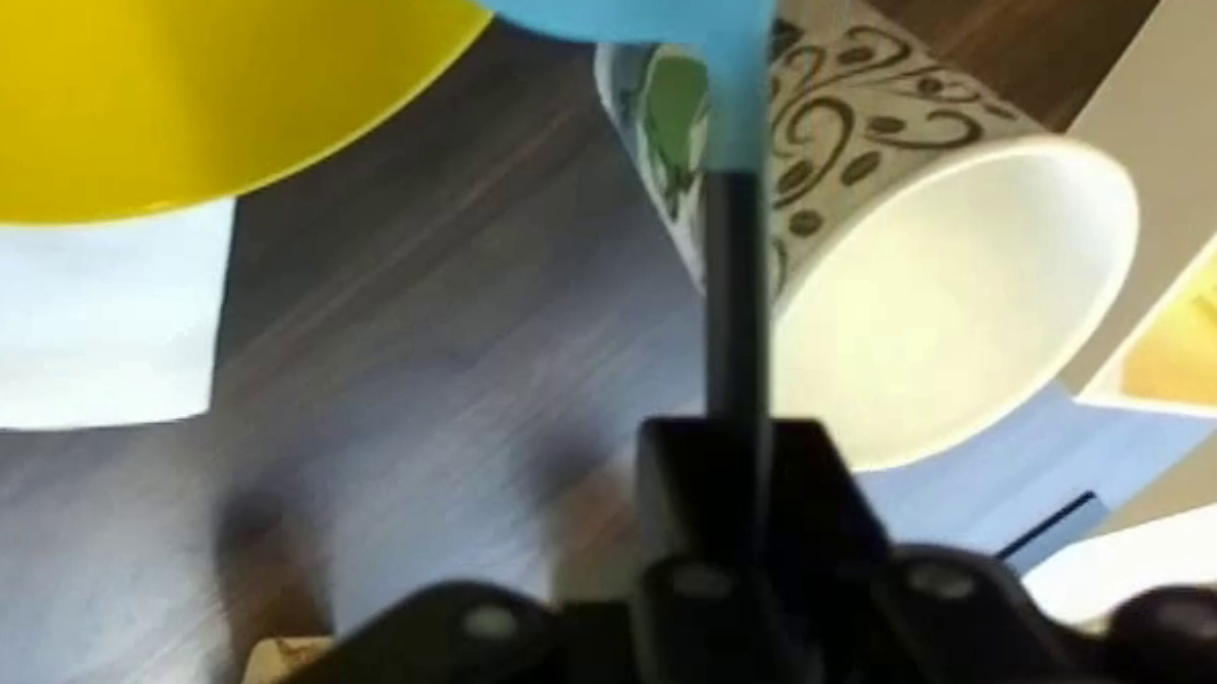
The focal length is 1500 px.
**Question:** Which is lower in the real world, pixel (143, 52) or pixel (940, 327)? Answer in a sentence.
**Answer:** Pixel (143, 52) is lower.

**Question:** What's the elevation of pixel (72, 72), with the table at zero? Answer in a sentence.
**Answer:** Its height is 3.8 centimetres.

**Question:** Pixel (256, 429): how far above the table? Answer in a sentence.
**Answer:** Its height is 0.0 centimetres.

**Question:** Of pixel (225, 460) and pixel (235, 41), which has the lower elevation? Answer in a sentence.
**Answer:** It's pixel (225, 460).

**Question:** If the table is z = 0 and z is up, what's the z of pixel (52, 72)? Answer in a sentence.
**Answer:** Its height is 3.8 centimetres.

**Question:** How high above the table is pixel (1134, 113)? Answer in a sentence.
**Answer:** Its height is 1.6 centimetres.

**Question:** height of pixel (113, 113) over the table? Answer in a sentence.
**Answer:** Its height is 4.7 centimetres.

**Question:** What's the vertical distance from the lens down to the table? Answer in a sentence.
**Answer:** It's 29.5 centimetres up.

